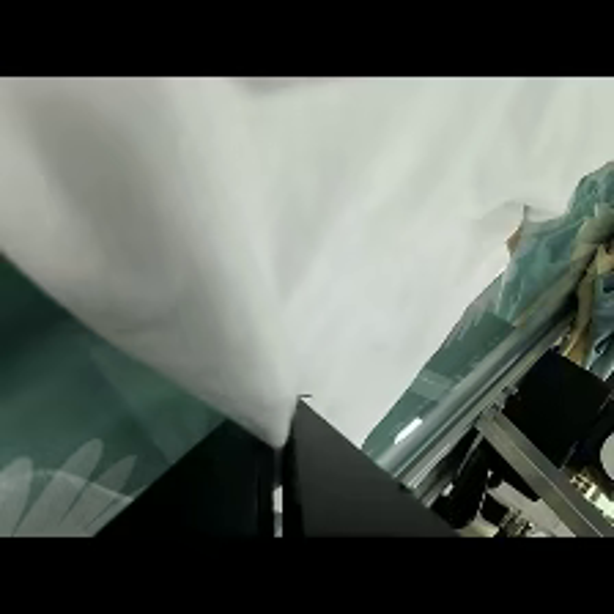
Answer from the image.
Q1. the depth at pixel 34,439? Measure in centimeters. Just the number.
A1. 14.7

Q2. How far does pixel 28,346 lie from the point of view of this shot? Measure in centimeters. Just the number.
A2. 12.9

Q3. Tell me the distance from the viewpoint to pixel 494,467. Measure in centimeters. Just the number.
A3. 65.6

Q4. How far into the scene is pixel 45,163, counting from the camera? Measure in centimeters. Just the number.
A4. 10.9

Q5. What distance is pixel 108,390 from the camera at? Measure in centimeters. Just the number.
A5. 15.7

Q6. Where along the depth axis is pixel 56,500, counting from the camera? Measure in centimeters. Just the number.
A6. 16.7

